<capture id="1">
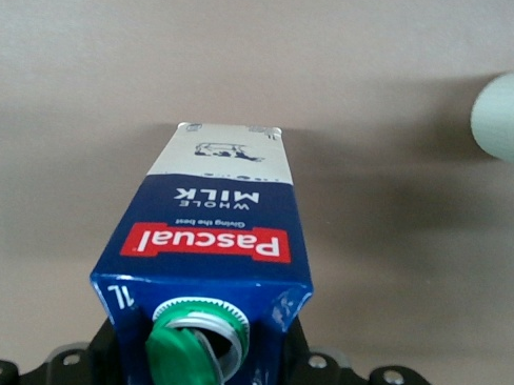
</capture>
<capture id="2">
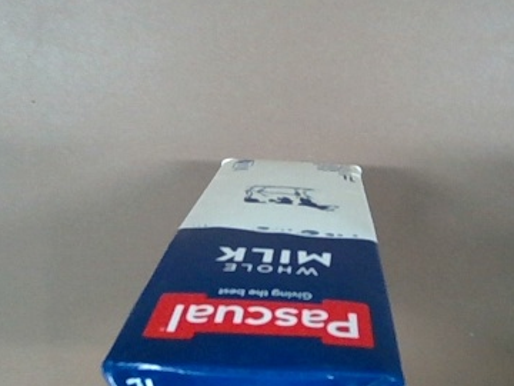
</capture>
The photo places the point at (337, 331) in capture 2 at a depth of 133 mm.
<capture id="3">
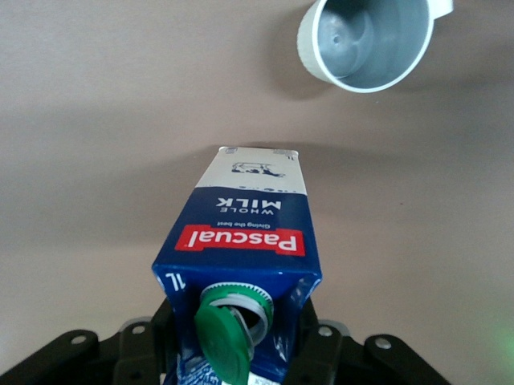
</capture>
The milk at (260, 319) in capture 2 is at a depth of 138 mm.
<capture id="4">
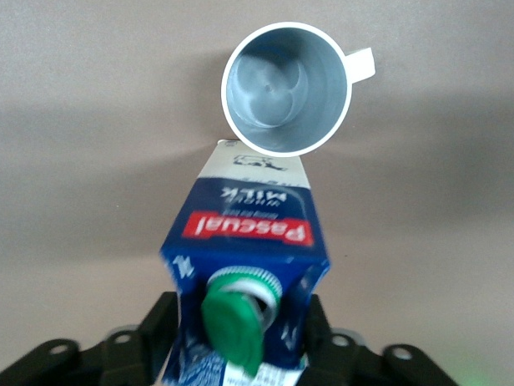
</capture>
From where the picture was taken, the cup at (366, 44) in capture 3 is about 297 mm away.
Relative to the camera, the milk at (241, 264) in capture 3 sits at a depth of 122 mm.
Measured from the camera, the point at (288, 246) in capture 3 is 136 mm away.
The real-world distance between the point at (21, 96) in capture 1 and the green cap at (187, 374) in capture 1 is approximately 322 mm.
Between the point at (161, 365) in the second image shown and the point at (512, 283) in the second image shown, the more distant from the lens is the point at (512, 283) in the second image shown.
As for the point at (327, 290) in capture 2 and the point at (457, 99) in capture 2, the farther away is the point at (457, 99) in capture 2.
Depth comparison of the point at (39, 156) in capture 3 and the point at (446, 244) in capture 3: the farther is the point at (446, 244) in capture 3.
